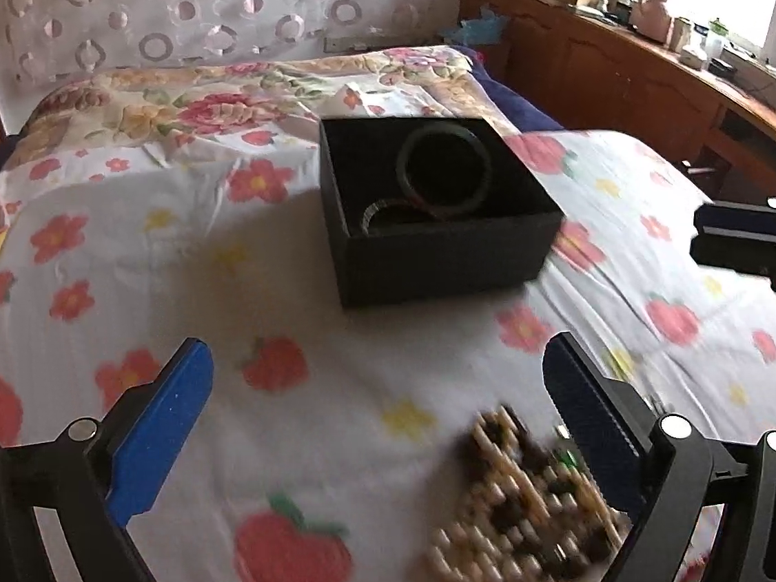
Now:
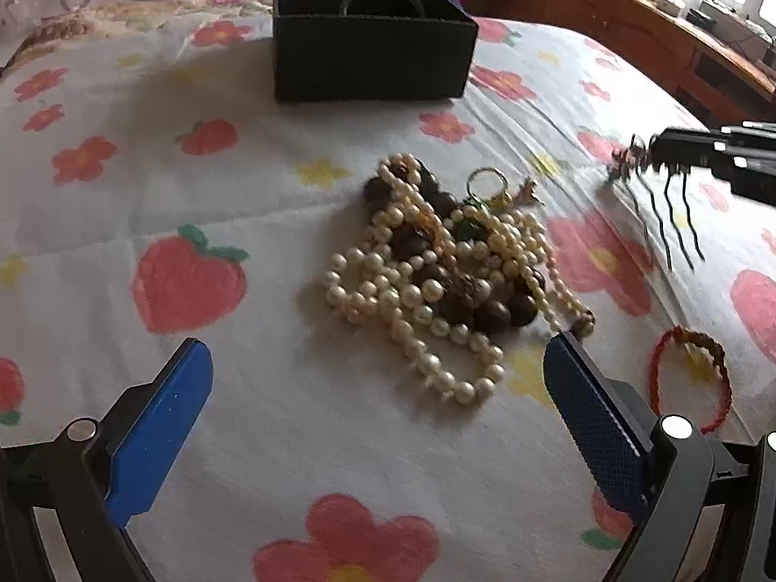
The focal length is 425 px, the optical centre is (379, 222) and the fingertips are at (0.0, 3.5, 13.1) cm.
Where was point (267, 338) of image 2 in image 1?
out of view
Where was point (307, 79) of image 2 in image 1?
[375, 287]
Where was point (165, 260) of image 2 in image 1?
[263, 538]
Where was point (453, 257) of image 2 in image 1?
[547, 524]
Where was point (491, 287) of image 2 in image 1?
[576, 543]
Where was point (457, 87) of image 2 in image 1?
[532, 272]
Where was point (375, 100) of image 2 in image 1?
[448, 298]
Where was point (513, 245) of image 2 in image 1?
[600, 505]
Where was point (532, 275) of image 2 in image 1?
[613, 528]
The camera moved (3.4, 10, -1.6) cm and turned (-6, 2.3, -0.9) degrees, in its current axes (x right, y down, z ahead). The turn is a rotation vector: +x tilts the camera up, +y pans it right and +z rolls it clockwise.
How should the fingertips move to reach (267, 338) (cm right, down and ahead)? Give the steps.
In image 1: out of view, so can't triangulate
Estimated depth ≈ 14.7 cm
Right of the camera ≈ -4.1 cm
Down from the camera ≈ 4.2 cm
Offset = (right, down, depth) - fingertips = (-4.1, 4.2, 14.7) - (0.0, 3.5, 13.1) = (-4.1, 0.7, 1.6) cm
Is that point where the fingertips would close? maybe
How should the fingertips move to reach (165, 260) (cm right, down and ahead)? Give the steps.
In image 1: (263, 538)
Lens distortion: too large to triangulate
Estimated depth ≈ 16.4 cm
Right of the camera ≈ -9.1 cm
Down from the camera ≈ 1.6 cm
Offset = (right, down, depth) - fingertips = (-9.1, 1.6, 16.4) - (0.0, 3.5, 13.1) = (-9.1, -1.9, 3.3) cm
Is that point where the fingertips would close? no
